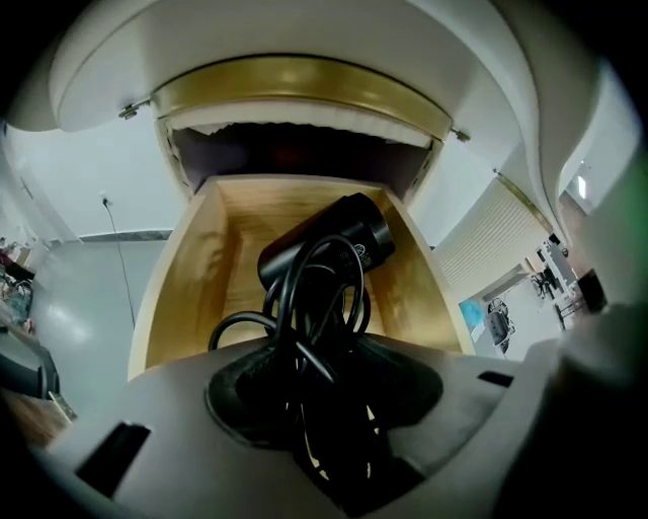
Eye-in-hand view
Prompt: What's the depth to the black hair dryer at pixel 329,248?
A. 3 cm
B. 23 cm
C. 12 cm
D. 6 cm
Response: C

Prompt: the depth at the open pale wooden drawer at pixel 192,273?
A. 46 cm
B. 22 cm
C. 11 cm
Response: C

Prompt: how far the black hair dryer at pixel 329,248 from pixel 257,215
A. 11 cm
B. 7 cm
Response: A

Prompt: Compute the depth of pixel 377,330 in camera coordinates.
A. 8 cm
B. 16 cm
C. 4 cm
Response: B

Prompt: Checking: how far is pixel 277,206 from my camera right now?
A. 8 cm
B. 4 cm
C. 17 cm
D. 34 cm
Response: C

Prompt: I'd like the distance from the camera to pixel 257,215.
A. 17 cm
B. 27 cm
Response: A

